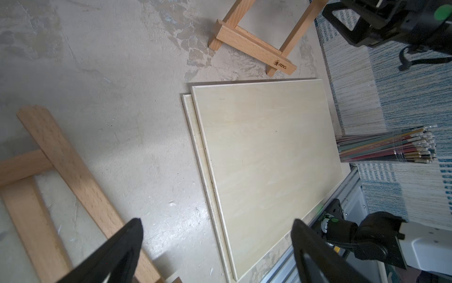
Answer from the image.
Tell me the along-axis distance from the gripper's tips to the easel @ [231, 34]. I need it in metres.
0.241

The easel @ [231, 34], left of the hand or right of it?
right

